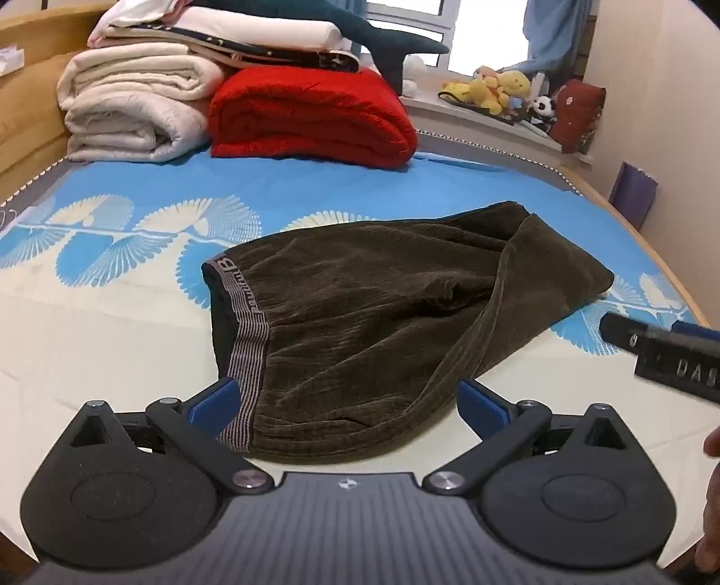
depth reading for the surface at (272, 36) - 69 centimeters
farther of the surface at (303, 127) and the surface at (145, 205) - the surface at (303, 127)
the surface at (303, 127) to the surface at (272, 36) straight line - 30 centimeters
